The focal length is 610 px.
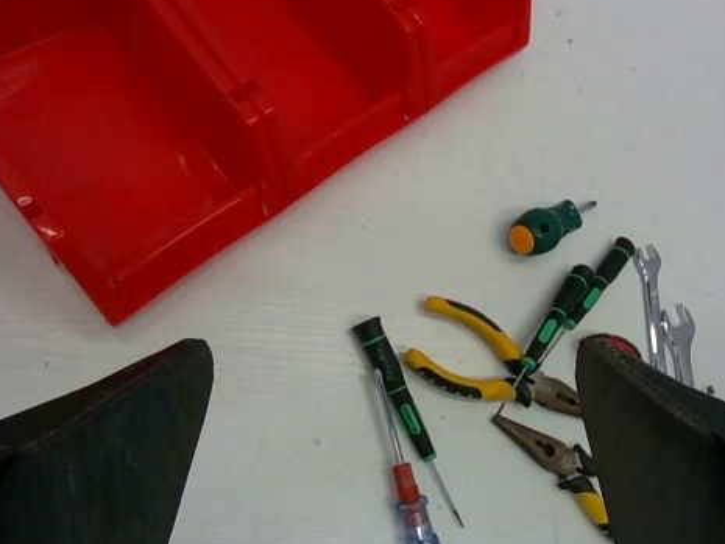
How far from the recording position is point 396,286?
0.41 m

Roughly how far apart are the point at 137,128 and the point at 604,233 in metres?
0.35

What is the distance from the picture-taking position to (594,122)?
50.6 cm

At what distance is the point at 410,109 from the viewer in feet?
1.34

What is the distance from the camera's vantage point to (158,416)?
12.3 centimetres

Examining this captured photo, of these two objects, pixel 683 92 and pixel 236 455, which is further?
pixel 683 92

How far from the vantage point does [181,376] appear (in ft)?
0.44

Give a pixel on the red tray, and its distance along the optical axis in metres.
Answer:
(147, 103), 0.384 metres

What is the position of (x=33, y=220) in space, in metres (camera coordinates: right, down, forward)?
(-0.144, -0.022, 0.279)

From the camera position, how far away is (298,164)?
14.24 inches

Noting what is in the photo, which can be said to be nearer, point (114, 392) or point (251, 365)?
point (114, 392)

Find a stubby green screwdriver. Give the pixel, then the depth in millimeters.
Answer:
(543, 228), 427 millimeters

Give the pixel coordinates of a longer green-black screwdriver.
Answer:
(583, 301)

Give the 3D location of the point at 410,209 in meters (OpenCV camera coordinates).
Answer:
(0.034, -0.043, 0.427)

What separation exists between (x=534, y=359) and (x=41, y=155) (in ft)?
1.07

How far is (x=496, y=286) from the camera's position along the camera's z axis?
1.423 feet

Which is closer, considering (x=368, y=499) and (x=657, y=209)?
(x=368, y=499)

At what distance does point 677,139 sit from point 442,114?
242 millimetres

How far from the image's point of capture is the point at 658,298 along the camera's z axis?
48.0 centimetres

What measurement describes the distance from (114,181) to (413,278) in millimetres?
194

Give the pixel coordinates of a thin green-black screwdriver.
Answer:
[393, 385]
